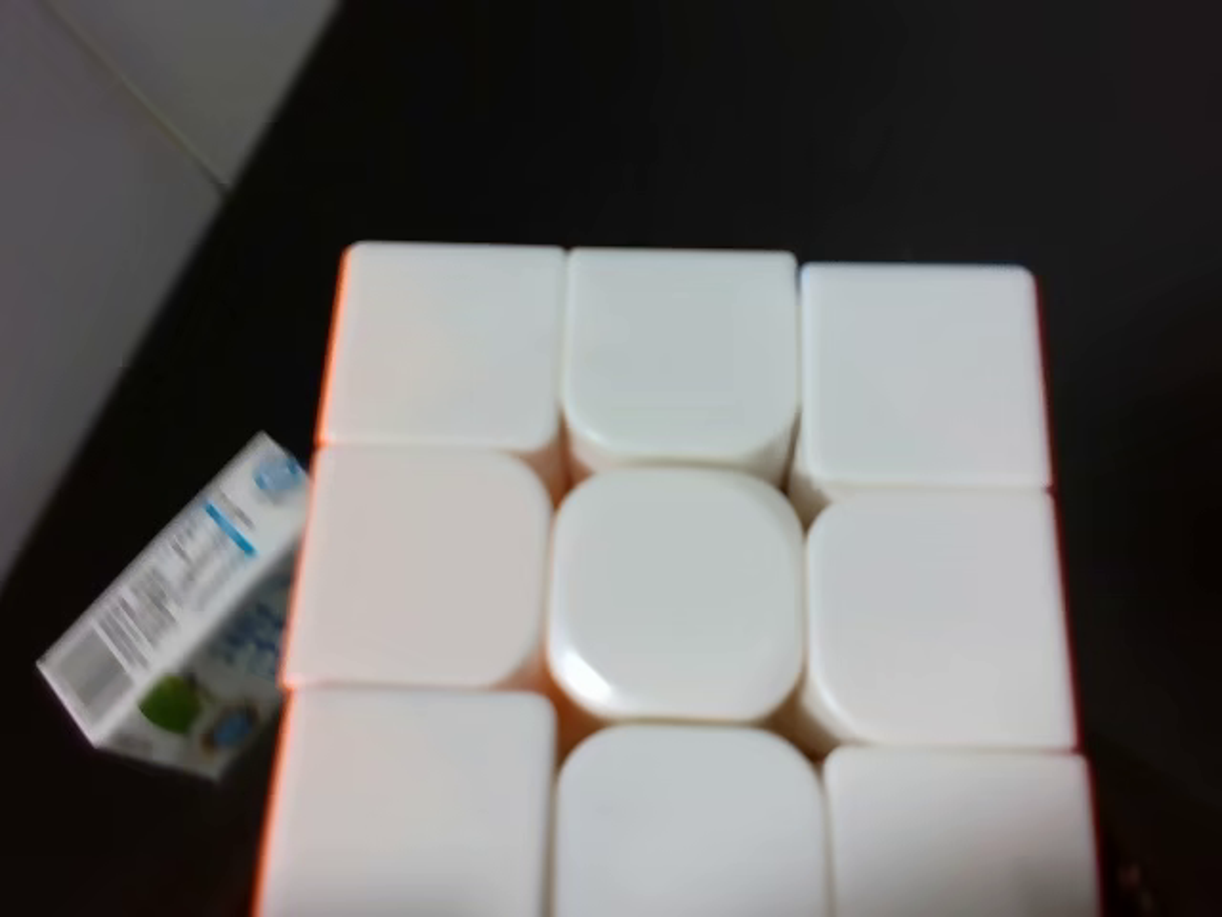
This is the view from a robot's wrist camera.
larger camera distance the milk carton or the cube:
milk carton
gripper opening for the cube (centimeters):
1.8
